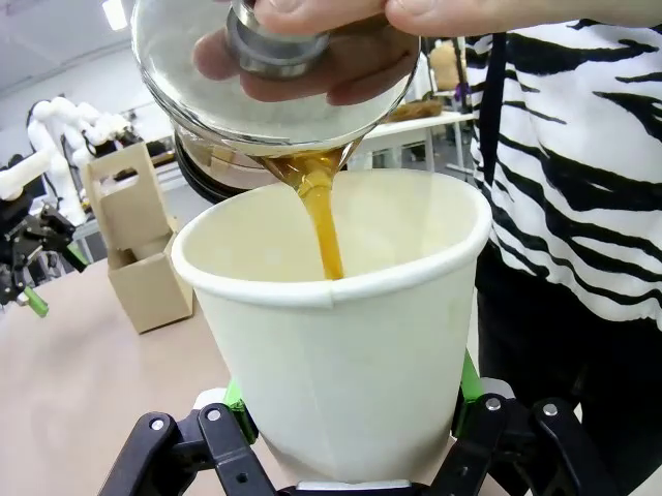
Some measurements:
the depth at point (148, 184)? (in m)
approx. 0.470 m

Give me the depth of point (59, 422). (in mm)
approx. 305 mm

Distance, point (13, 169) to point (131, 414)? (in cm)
approx. 28.0 cm

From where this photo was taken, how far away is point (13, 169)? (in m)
approx. 0.281 m

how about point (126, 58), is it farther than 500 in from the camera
no

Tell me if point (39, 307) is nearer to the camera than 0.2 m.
no

